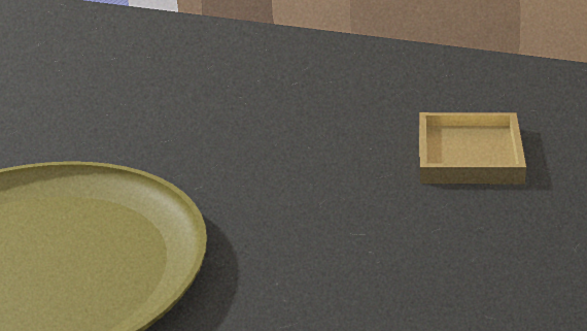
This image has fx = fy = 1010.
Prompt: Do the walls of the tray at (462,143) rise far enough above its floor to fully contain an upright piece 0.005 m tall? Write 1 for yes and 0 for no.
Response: 1

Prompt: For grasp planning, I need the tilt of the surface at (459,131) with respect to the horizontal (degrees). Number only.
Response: 1

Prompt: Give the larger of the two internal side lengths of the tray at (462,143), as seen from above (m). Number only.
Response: 0.065

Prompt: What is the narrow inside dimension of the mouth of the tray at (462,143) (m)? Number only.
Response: 0.058

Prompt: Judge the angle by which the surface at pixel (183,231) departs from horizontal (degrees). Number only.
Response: 22

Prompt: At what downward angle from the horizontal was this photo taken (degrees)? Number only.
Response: 30

